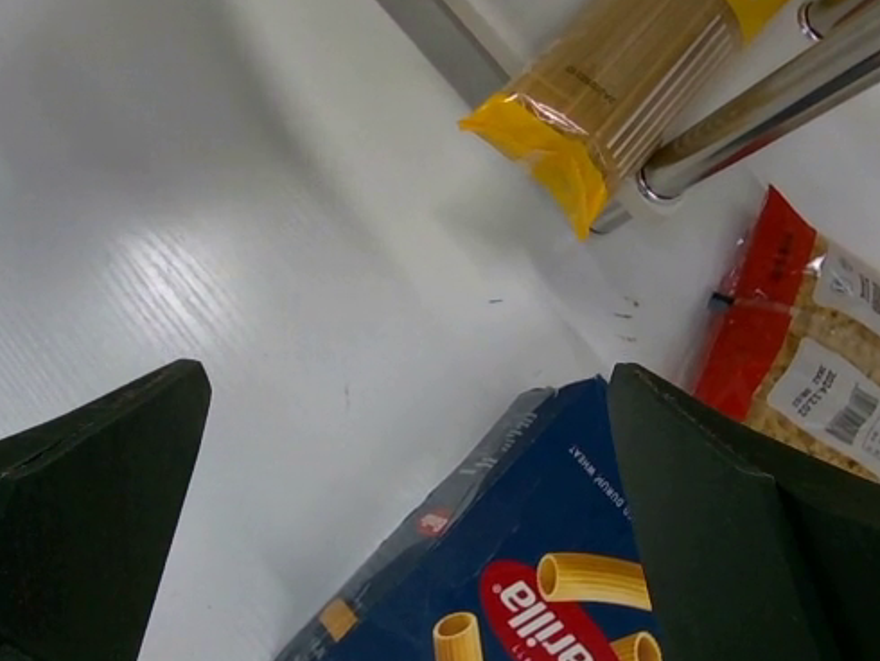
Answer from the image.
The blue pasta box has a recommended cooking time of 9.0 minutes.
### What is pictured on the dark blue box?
It shows yellow, ridged pasta tubes around a red oval logo with white lettering.

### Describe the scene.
Two dark gripper fingers reach in over a pale, shiny surface. A dark blue pasta box lies at the bottom, with a clear and red bag bearing white labels on the right. At the top, a yellow-ended packet rests beside shiny metal tubes.

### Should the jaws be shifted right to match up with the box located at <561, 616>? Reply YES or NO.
YES.

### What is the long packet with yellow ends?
A packet of long, thin pasta or noodles

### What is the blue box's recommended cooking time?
9.0 minutes

